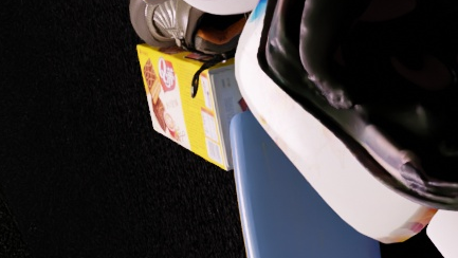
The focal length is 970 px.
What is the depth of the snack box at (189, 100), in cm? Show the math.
Endpoints: (228, 58), (227, 170)
Real size ≈ 12.4 cm
Apparent size = √((228 − 227)² + (170 − 58)²) = 112 px
Depth = focal length × real size / apparent size = 970 × 12.4 / 112 = 107.4 cm
